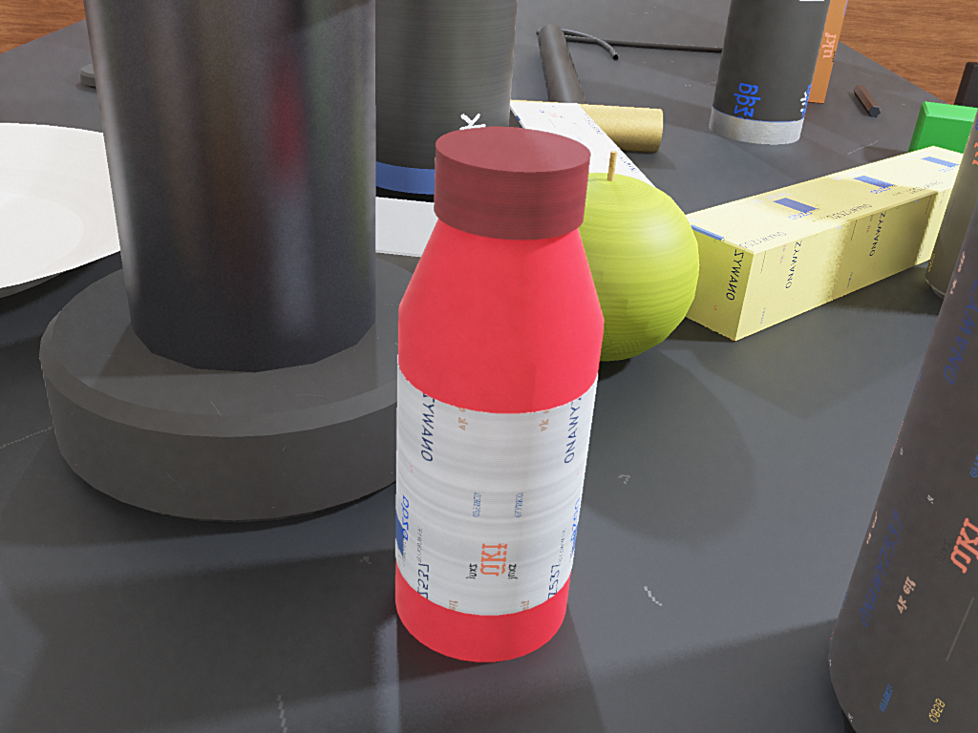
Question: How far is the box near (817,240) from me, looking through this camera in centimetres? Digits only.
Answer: 37.4

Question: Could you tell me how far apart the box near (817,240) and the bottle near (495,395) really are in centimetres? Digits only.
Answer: 24.2

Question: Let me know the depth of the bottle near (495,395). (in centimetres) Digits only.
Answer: 17.9

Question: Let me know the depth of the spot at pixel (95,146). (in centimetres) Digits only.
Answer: 47.1

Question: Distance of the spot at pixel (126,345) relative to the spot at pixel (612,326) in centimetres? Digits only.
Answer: 15.4

